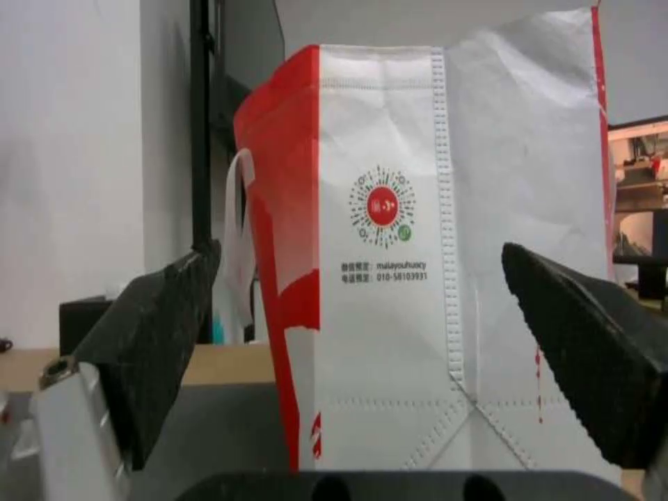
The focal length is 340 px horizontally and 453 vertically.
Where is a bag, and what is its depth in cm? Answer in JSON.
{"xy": [404, 161], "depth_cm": 24.4}
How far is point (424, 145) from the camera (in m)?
0.246
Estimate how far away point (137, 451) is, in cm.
7.5
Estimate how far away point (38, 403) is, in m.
0.063
